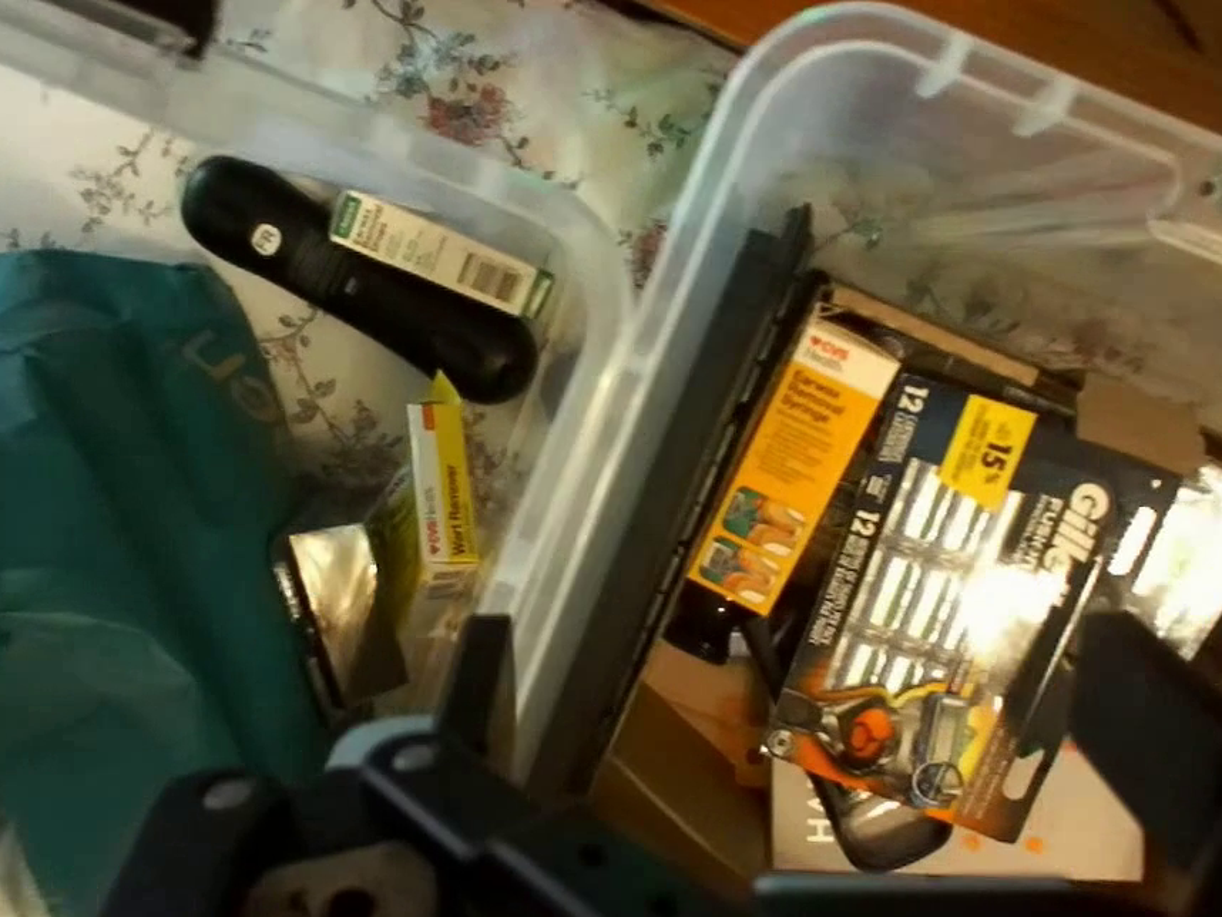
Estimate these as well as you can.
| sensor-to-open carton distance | 433 millimeters. |
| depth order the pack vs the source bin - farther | The pack. |
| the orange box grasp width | 46 millimeters. |
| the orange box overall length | 133 millimeters. |
